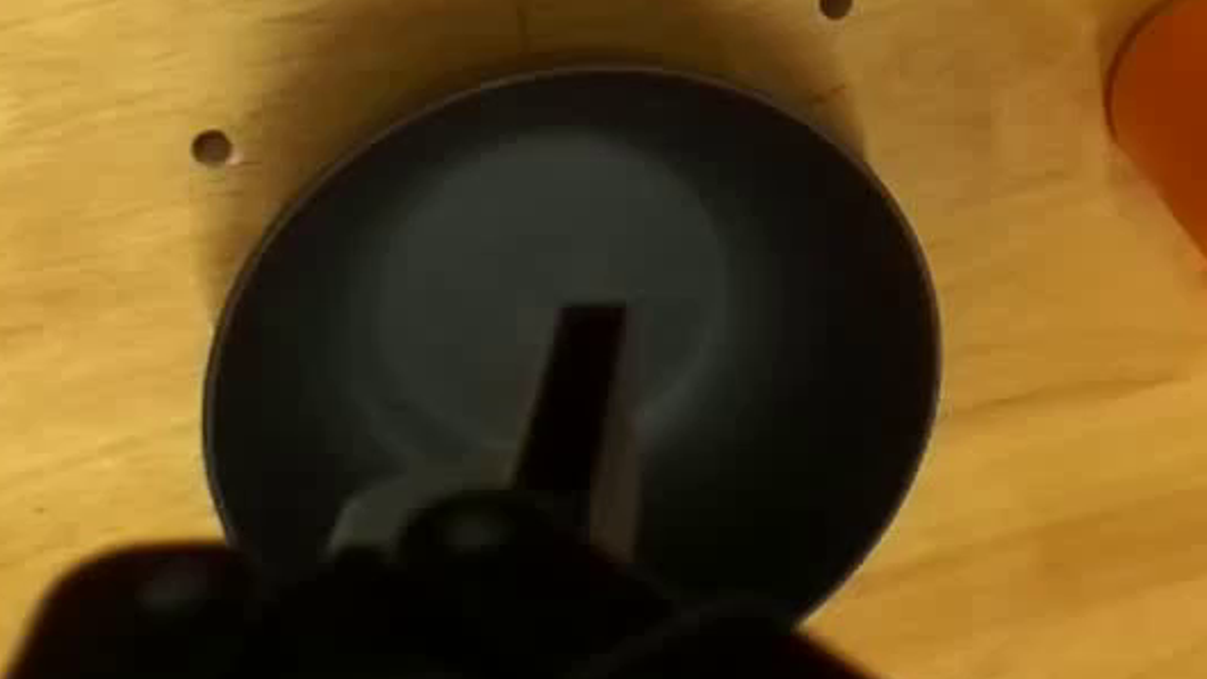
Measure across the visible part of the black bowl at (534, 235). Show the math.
Actual size ≈ 17.1 cm
Edges: (233, 291), (936, 365)
Size in the image = √((936 − 233)² + (365 − 291)²) = 707 px
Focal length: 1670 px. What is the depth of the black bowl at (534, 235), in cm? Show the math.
Distance = focal length × actual size ÷ size in the image = 1670 × 17.1 ÷ 707 = 40.4 cm
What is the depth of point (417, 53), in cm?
41.2
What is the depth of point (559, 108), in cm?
41.1
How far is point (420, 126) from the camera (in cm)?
38.7
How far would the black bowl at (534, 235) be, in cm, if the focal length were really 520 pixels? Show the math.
Distance = focal length × actual size ÷ size in the image = 520 × 17.1 ÷ 707 = 12.6 cm
